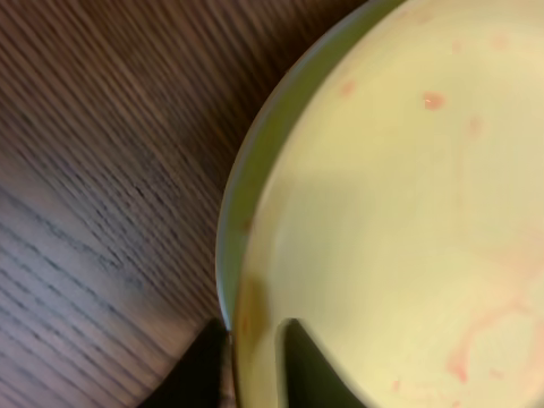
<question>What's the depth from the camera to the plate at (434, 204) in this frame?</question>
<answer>14.2cm</answer>
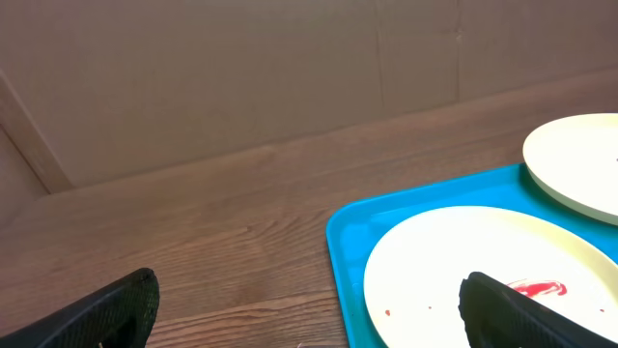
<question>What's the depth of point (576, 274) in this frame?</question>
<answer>24.1cm</answer>
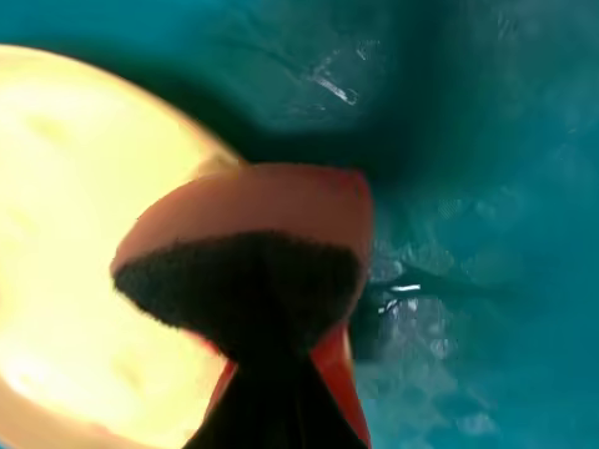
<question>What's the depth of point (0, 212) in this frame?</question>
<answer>14.8cm</answer>
